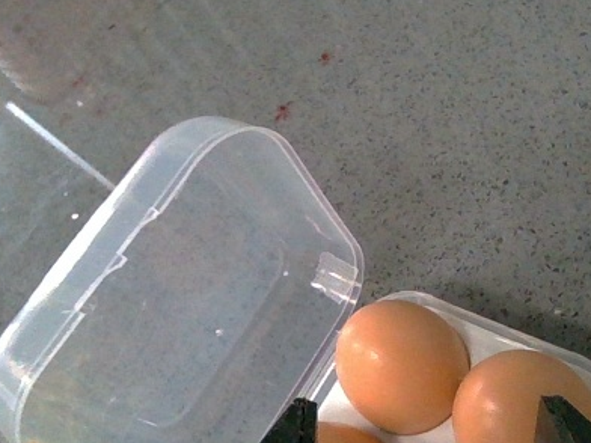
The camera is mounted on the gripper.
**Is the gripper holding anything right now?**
No, nothing can be seen held between its dark fingertips.

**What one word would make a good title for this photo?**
Eggs

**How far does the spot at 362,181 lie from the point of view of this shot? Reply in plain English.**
The estimated depth of the spot at 362,181 from the camera is 30.1 centimeters.

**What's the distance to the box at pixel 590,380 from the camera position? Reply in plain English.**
The camera's distance to the box at pixel 590,380 comes out to 15.3 centimeters.

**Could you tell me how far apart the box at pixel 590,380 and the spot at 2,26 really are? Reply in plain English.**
distance from the box at pixel 590,380 to the spot at 2,26 is roughly 76.3 centimeters

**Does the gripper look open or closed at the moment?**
It looks open.

